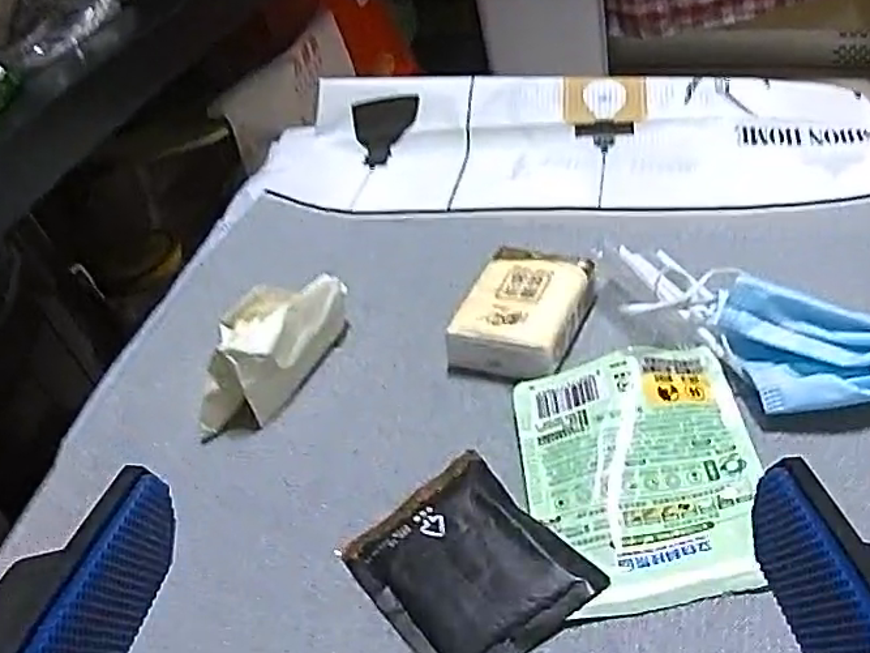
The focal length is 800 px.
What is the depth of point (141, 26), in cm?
46.5
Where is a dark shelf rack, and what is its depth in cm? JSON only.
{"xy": [91, 80], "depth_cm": 41.4}
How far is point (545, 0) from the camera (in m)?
1.049
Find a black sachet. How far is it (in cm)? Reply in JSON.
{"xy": [474, 579], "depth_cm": 28.7}
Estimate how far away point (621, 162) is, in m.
0.515
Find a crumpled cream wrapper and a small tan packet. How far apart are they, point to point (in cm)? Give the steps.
Crumpled cream wrapper: at (270, 357), depth ≈ 37.2 cm
Small tan packet: at (519, 311), depth ≈ 38.0 cm
Offset in the image plane ≈ 12.0 cm
Depth offset = 38.0 − 37.2 = 0.8 cm
Total distance = √(offset in the image plane² + depth offset²) = √(12.0² + 0.8²) = 12.0 cm
